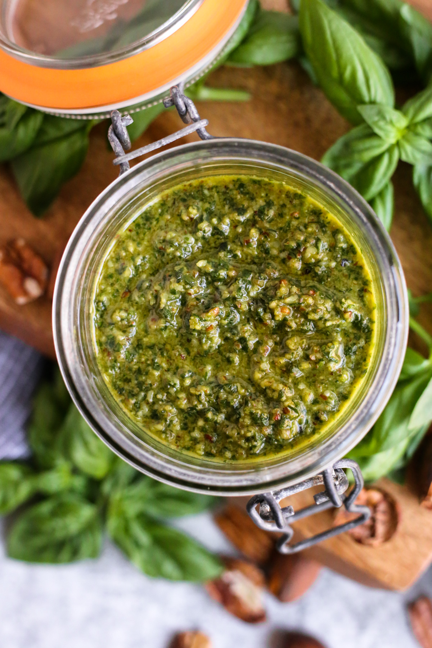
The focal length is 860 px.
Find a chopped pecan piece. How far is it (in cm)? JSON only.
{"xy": [239, 590], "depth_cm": 32.5}
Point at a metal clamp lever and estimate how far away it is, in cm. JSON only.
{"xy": [322, 503], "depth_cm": 23.3}
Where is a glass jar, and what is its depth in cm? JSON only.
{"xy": [102, 242], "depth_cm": 24.4}
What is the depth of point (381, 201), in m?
0.257
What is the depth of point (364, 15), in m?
0.266
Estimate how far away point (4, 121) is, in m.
0.269
